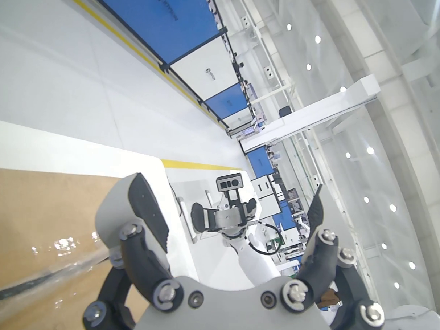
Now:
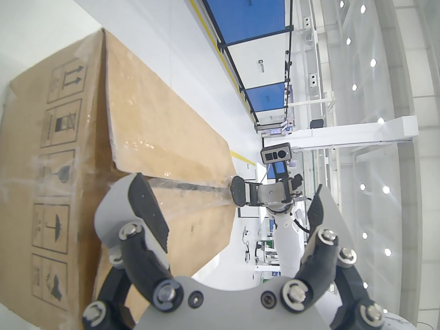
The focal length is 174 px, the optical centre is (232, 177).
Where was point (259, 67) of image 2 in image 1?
[209, 76]
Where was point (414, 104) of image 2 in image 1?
[367, 63]
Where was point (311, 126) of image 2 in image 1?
[281, 115]
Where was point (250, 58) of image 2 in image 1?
[197, 71]
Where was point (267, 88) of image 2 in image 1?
[226, 93]
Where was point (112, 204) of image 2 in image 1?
moved
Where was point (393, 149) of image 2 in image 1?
[363, 112]
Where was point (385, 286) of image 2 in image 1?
[403, 243]
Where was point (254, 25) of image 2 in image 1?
[189, 38]
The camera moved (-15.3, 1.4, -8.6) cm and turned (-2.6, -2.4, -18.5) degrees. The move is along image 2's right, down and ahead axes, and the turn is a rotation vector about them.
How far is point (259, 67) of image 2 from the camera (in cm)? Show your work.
In image 1: (209, 76)
Lens distortion: small
Corrected for the turn = (209, 76) rotated by (2.6, 2.4, 18.5) degrees = (251, 64)
Parallax in x = 251 - 259 = -8 px, too small to triangulate
Estimated depth ≈ 321.4 cm
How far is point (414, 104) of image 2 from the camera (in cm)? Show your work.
In image 1: (367, 63)
Lens distortion: too large to triangulate
Estimated depth ≈ 420.0 cm
